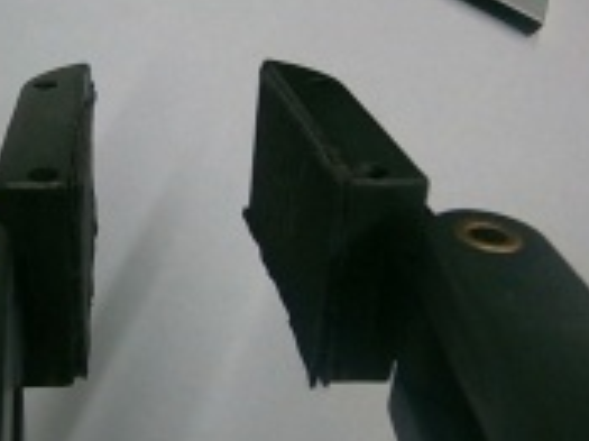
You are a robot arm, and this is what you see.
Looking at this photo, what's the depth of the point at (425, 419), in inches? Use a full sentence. From where the picture was taken, the point at (425, 419) is about 3.0 inches away.
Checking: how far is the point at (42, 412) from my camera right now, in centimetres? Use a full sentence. Along the camera's viewing axis, the point at (42, 412) is 11.8 centimetres out.
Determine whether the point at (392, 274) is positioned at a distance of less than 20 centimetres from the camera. Yes.
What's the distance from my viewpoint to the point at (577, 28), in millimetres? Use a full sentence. The point at (577, 28) appears at a camera distance of 224 millimetres.
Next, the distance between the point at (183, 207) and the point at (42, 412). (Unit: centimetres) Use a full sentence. The point at (42, 412) lies at a distance from the point at (183, 207) of about 4.9 centimetres.
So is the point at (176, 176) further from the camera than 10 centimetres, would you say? Yes.
